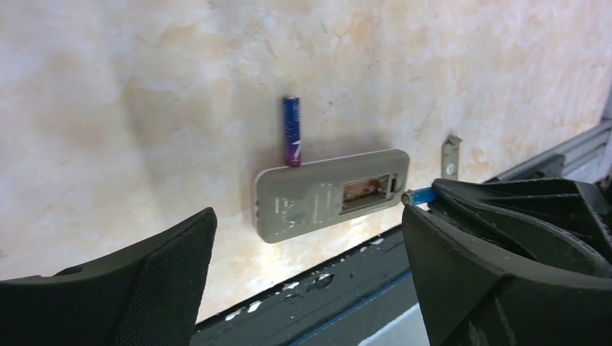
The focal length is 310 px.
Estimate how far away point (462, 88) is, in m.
0.29
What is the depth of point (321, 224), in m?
0.21
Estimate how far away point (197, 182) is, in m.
0.18
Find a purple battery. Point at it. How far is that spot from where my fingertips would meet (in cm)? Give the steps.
Where the fingertips would meet: pixel (311, 213), depth ≈ 14.9 cm
Purple battery: pixel (289, 100), depth ≈ 18.7 cm
Ahead = object depth - fingertip depth = 18.7 - 14.9 = 3.8 cm
Right of the fingertips ≈ -1.3 cm
Down from the fingertips ≈ -6.3 cm
Straight-line distance = sqrt(ahead^2 + right^2 + down^2) = sqrt(3.8^2 + (-1.3)^2 + (-6.3)^2) = 7.5 cm
